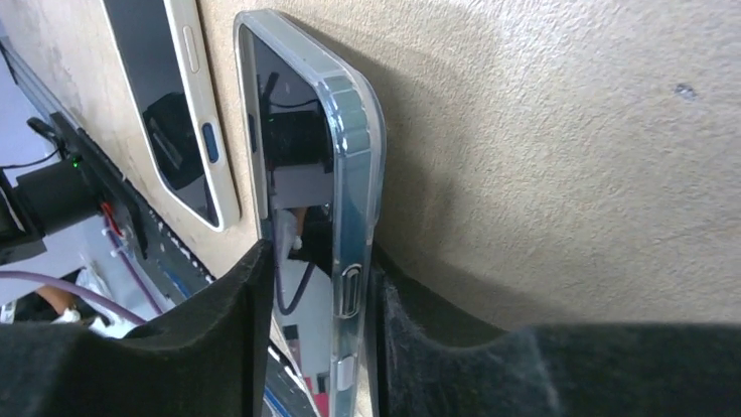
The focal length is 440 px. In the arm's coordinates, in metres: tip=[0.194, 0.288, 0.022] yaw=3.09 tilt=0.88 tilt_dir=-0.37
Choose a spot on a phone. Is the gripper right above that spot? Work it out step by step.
Phone: at (309, 110)
Going straight down, the gripper lands at: (317, 247)
Error right in the picture ~ 0.001 m
Error up in the picture ~ 0.052 m
Picture right, in the arm's axes = (cos(yaw), sin(yaw)) = (cos(3.09), sin(3.09)) = (-0.999, 0.052)
Picture up, in the arm's axes = (-sin(yaw), cos(yaw)) = (-0.052, -0.999)
Move = error right * picture right + error up * picture up = 0.001 * (-0.999, 0.052) + 0.052 * (-0.052, -0.999) = (-0.004, -0.052) m
Target = tip + move = (0.194, 0.288) + (-0.004, -0.052) = (0.190, 0.236) m
Length of the move = sqrt((-0.004)**2 + (-0.052)**2) = 0.052 m
Lined up (within 0.02 m)? 0.052 >= 0.02, so no
